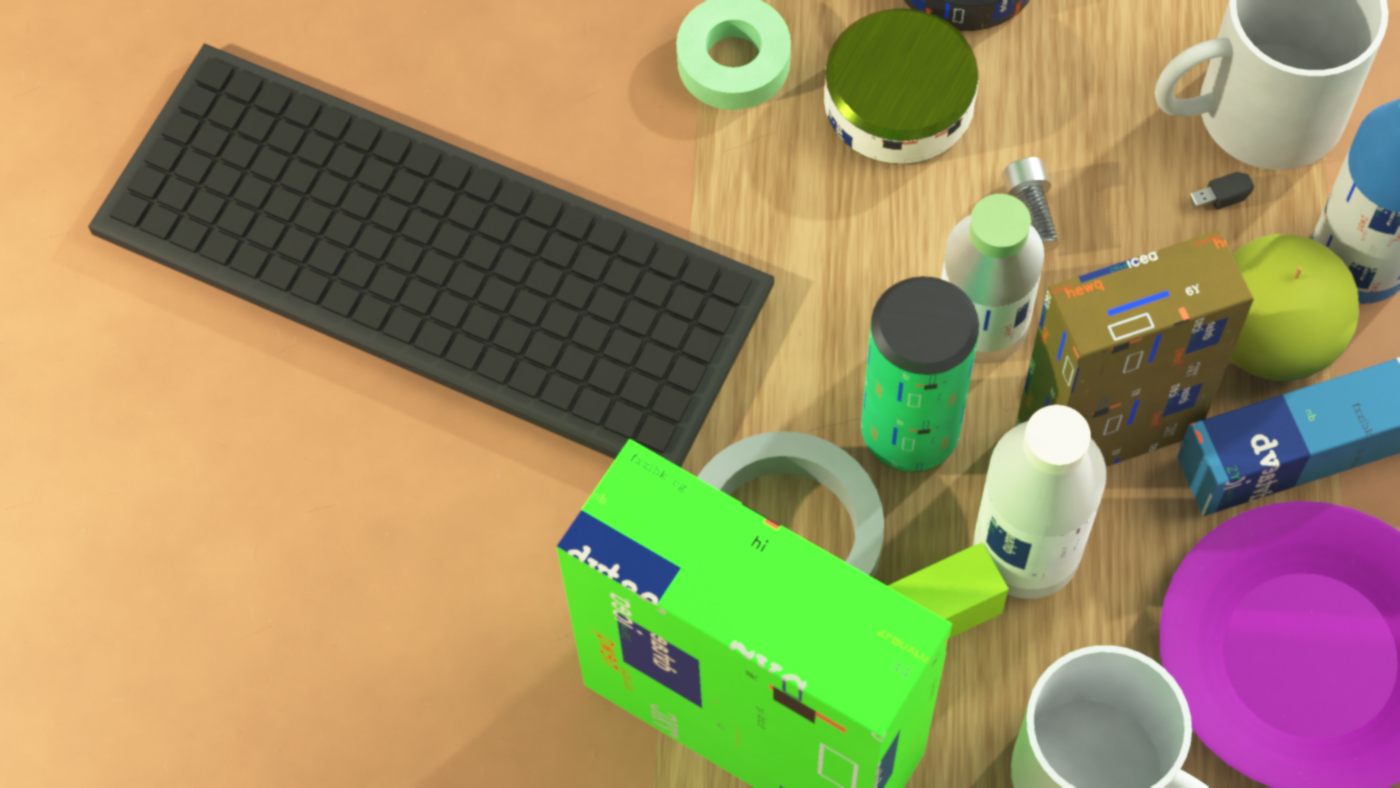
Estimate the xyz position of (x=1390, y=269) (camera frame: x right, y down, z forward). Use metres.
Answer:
(0.366, -0.066, 1.358)

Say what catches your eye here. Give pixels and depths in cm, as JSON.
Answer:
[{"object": "bolt", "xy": [1032, 192], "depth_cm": 140.6}, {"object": "keyboard", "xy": [434, 258], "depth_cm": 139.9}]

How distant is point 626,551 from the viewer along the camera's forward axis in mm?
1127

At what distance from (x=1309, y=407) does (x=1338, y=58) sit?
0.229 meters

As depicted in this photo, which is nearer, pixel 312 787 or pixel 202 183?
pixel 312 787

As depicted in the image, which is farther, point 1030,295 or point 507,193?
point 507,193

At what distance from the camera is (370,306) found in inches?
54.65

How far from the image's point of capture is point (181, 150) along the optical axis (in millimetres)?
1430

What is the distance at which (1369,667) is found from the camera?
4.290ft

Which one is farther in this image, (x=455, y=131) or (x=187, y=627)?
(x=455, y=131)

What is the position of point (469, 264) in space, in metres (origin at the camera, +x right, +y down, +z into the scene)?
(-0.126, -0.071, 1.401)

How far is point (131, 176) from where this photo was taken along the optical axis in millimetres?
1427

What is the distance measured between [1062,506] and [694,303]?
0.847 ft

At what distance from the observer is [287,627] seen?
1.333m

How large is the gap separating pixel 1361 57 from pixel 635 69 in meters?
0.403

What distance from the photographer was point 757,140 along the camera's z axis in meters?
1.444

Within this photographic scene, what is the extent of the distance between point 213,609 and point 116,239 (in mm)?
223

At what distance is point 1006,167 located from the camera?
4.633 feet
